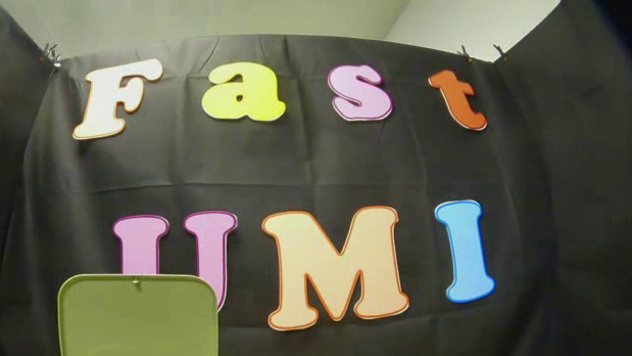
Q1. The spot at pixel (341, 108) closer than the spot at pixel (64, 319)? Reply YES or NO.
A1. NO

Q2. the depth at the spot at pixel (402, 173) (centimeters)? Just the number.
A2. 87.1

Q3. What is the distance between the camera and the spot at pixel (334, 145) (centimeters)? Just the number.
A3. 86.4

Q4. Could you estimate how far the spot at pixel (374, 276) is from the camera (centimeters)? Just the number.
A4. 74.5

Q5. Work out how far the spot at pixel (341, 108) is from the spot at pixel (374, 276). [centimeters] Just the number.
A5. 50.6

Q6. Say which is nearer to the lens: the spot at pixel (213, 146) or the spot at pixel (187, 258).
A6. spot at pixel (187, 258)

